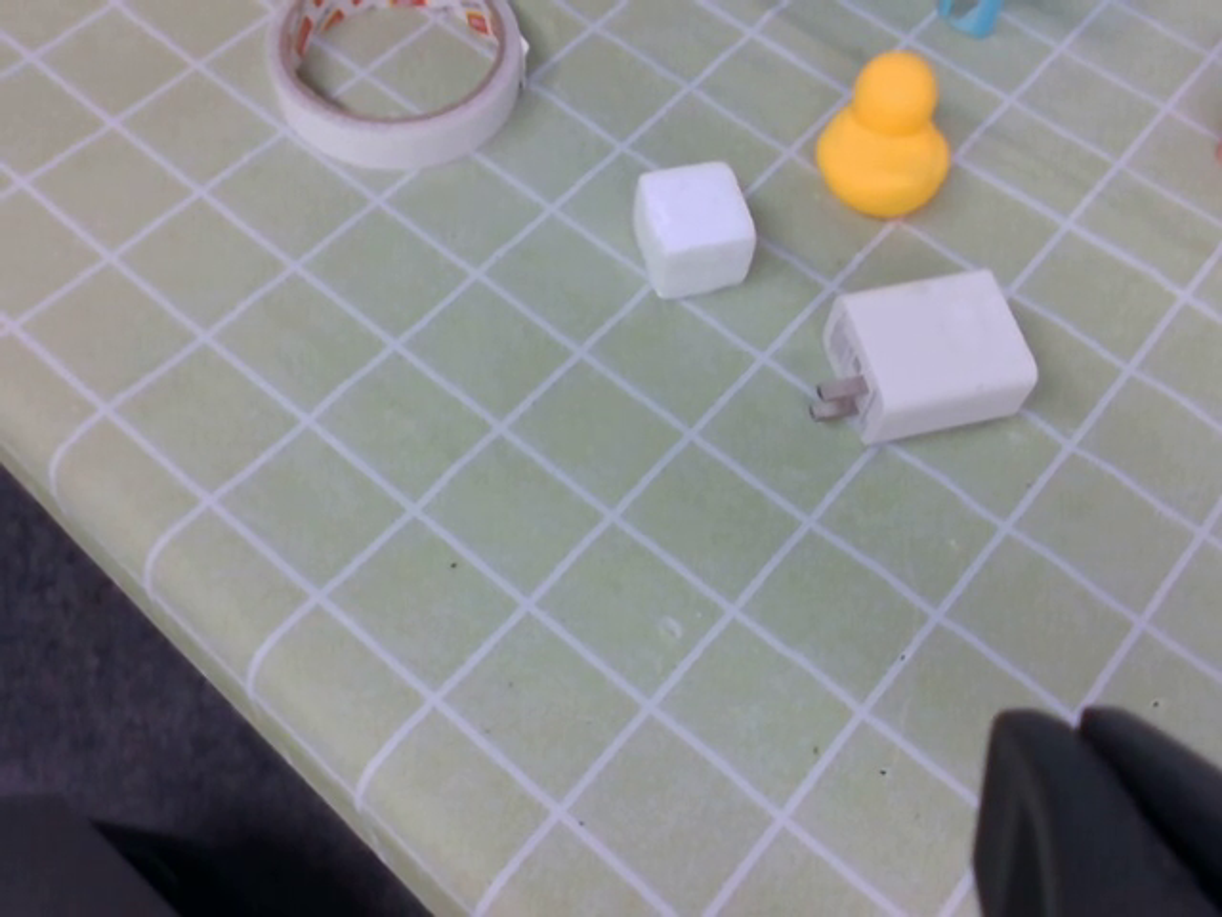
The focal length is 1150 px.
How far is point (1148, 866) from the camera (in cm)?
8.3
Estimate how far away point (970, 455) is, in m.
0.386
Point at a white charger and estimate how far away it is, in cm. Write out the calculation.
Location: (930, 354)
Opposite edges: (835, 373), (1021, 339)
Span in the image = sqrt((1021 - 835)^2 + (373 - 339)^2) = 189 px
Actual span ≈ 5.9 cm
Depth = focal length * actual span / span in the image = 1150 * 5.9 / 189 = 35.9 cm
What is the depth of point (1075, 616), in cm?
36.2
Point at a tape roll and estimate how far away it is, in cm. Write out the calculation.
Location: (417, 142)
Opposite edges: (273, 85), (520, 85)
Span in the image = 520 - 273 = 247 px
Actual span ≈ 9.0 cm
Depth = focal length * actual span / span in the image = 1150 * 9.0 / 247 = 41.9 cm
